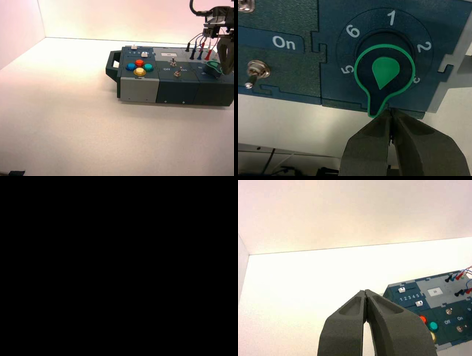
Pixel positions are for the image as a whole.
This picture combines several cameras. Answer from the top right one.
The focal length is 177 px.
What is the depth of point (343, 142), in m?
0.344
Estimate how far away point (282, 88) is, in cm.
15.6
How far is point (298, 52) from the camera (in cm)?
13.5
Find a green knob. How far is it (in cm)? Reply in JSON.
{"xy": [385, 72], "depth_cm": 11.8}
